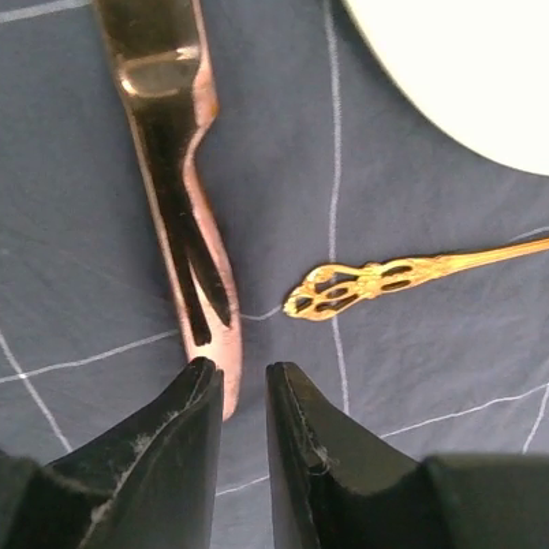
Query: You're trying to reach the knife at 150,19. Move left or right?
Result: left
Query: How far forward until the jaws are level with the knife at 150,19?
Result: roughly 2.2 cm
